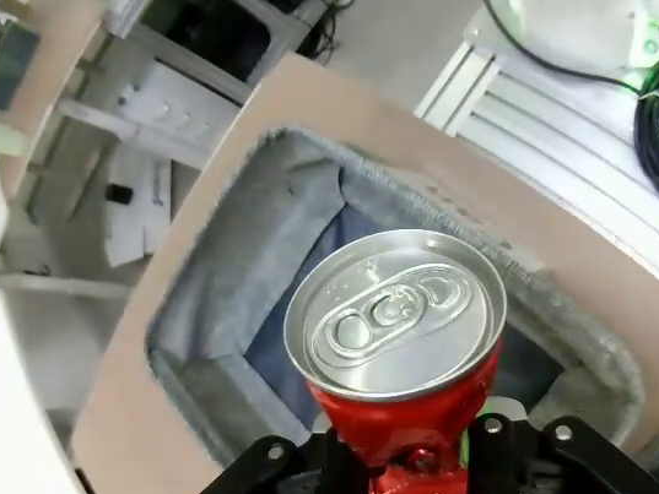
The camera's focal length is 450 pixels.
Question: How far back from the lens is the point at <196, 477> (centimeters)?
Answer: 39.1 cm

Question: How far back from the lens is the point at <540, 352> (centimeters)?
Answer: 25.1 cm

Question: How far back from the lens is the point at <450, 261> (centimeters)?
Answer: 10.9 cm

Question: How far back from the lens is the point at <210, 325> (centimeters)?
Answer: 36.1 cm

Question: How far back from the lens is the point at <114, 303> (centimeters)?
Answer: 196.0 cm

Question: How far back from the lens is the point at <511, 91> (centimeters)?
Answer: 43.4 cm

